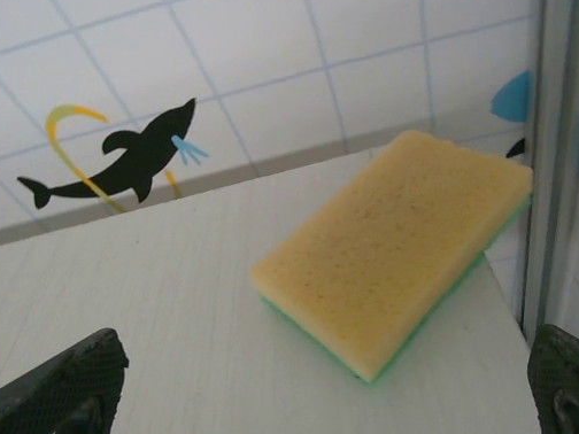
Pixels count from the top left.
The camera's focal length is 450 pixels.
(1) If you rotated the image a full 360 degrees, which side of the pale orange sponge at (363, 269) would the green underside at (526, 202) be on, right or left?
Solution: right
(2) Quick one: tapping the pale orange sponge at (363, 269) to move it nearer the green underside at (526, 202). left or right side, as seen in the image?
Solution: left
